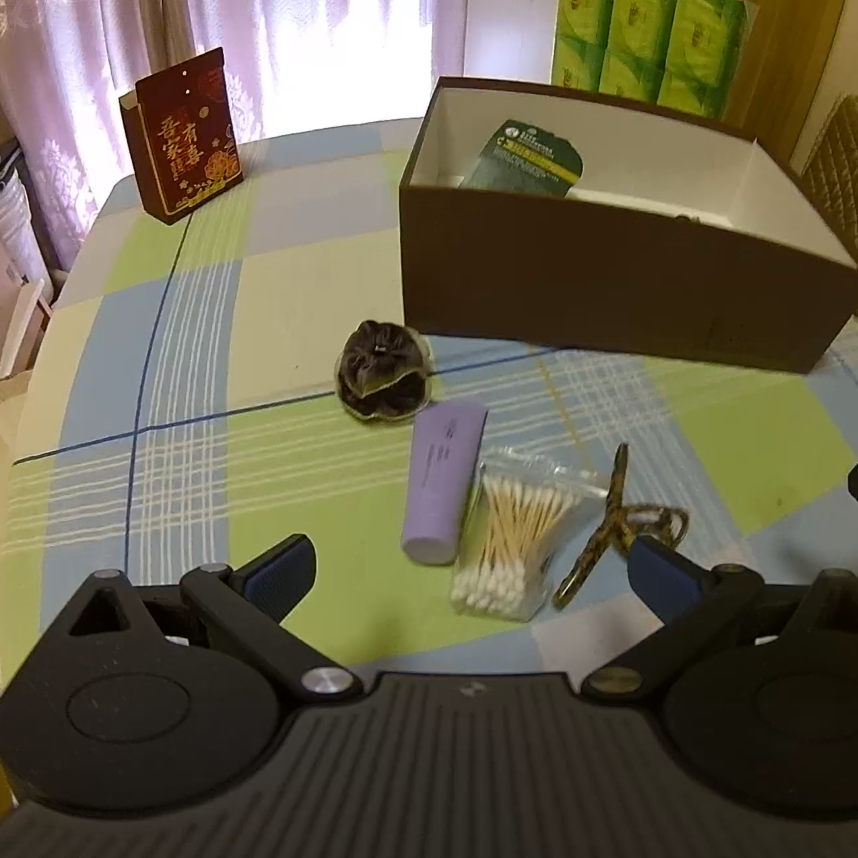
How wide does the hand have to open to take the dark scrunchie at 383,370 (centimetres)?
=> About 5.5 cm.
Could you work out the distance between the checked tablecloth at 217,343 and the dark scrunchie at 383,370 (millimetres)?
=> 146 mm or so.
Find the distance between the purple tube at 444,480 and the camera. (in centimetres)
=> 24.8 cm from the camera.
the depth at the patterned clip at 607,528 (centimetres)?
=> 24.0 cm or so.
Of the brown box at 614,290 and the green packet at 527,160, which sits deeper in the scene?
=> That's the green packet.
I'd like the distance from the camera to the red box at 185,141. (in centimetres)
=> Roughly 35.4 cm.
